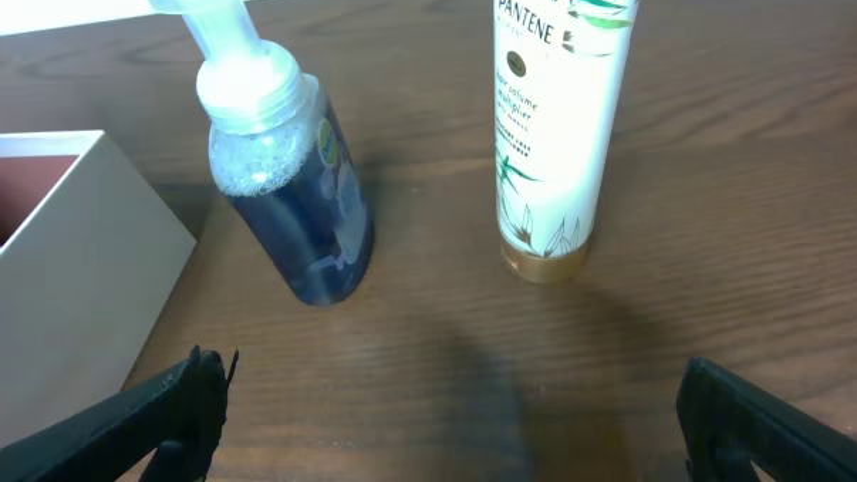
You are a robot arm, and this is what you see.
Operator: how far do the fingers have to go forward to get to the foam pump bottle at (279, 159)
Robot: ~111 mm
Operator: Using the camera on my hand, how far up or down is the white Pantene tube at (563, 14) from where I point?
Robot: 71 mm up
Operator: Robot self-check: advance 60 mm in gripper direction; still short of the white Pantene tube at (563, 14)?
Robot: yep
